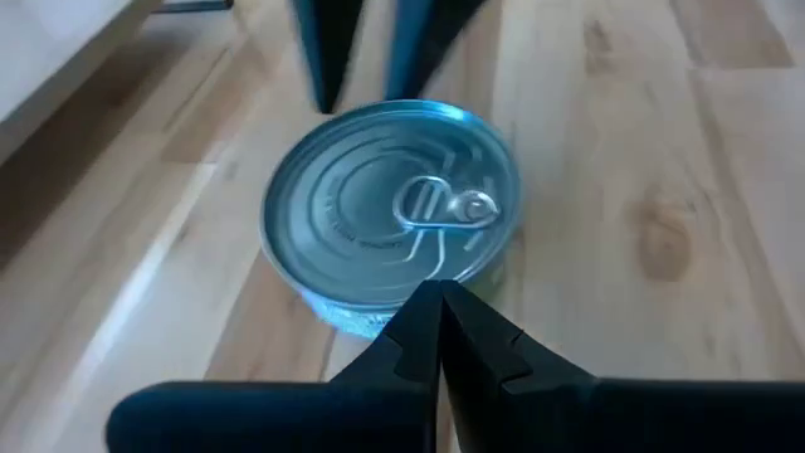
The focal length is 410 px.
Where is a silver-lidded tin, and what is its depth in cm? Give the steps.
Pixel: (393, 199)
Opposite edges: (277, 269), (505, 144)
Apparent size = √((505 - 277)² + (269 - 144)²) = 260 px
Real size ≈ 8.4 cm
Depth = focal length × real size / apparent size = 410 × 8.4 / 260 = 13.2 cm
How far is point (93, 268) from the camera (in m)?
0.18
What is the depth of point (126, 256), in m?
0.18
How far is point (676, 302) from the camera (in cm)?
13.2
